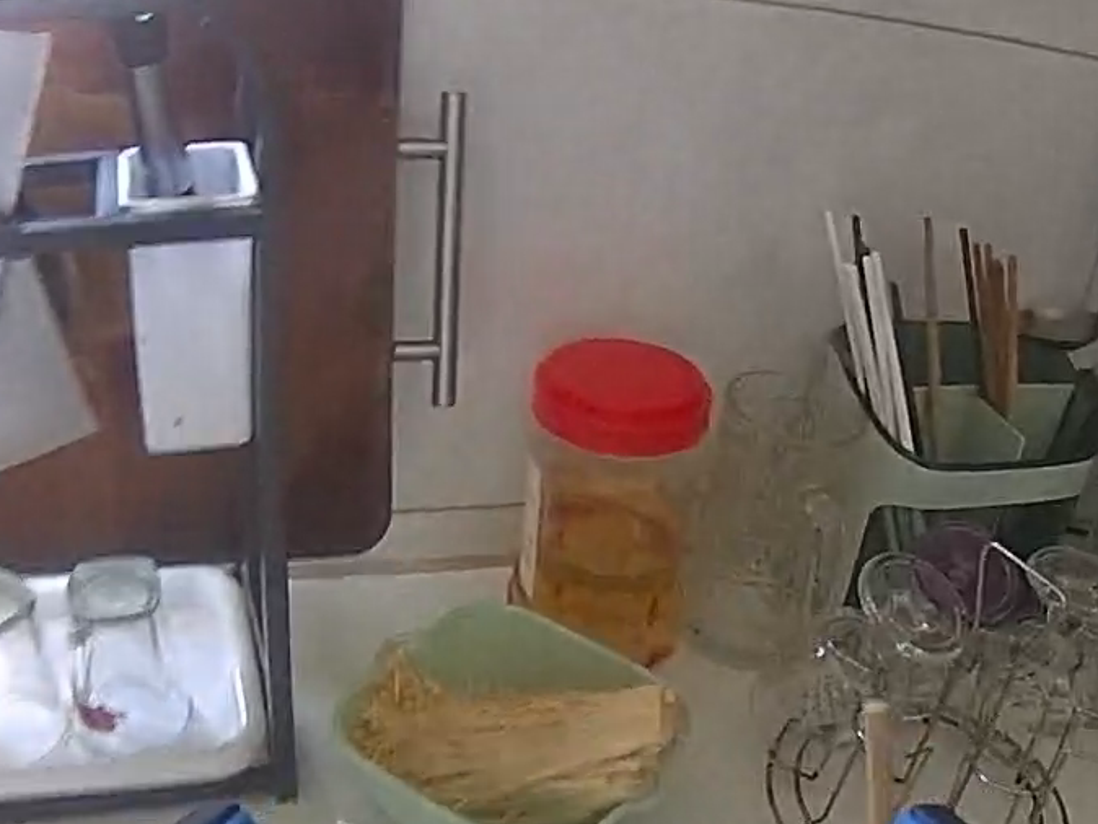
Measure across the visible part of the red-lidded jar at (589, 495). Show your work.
True span ~ 8.3 cm
Endpoints: (527, 487), (685, 508)
Span in the image = sqrt((685 - 527)**2 + (508 - 487)**2) = 159 px
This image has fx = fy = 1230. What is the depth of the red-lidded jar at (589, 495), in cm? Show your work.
Depth = focal length * true span / span in the image = 1230 * 8.3 / 159 = 64.2 cm
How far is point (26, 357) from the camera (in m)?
0.430
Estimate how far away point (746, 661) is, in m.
0.701
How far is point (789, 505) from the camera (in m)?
0.641
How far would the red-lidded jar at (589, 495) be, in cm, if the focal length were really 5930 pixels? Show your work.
Depth = focal length * true span / span in the image = 5930 * 8.3 / 159 = 309.6 cm
